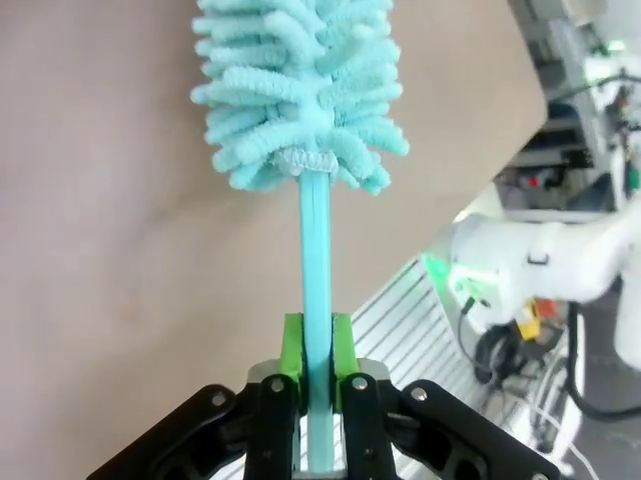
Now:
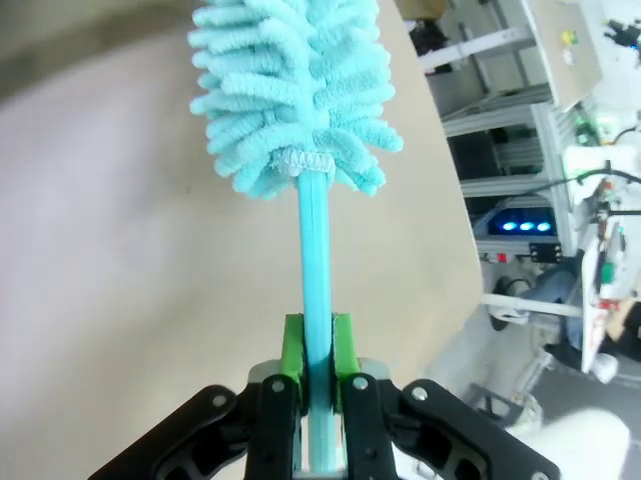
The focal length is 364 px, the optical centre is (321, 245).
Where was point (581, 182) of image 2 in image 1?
[601, 89]
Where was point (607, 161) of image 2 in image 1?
[621, 68]
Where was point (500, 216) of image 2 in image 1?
hidden
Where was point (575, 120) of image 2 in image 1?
[589, 39]
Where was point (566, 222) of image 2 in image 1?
[592, 128]
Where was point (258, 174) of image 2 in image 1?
moved
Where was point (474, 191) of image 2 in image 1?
hidden
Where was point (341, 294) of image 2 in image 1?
[457, 55]
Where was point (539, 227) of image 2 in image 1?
hidden
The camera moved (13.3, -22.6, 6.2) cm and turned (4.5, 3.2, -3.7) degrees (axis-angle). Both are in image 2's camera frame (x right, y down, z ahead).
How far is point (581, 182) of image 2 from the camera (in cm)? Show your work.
Match in image 1: (601, 89)
Lens distortion: too large to triangulate
Depth by eye ≈ 105.3 cm
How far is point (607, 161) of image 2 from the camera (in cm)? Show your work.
Match in image 1: (621, 68)
Lens distortion: too large to triangulate
Depth by eye ≈ 94.9 cm
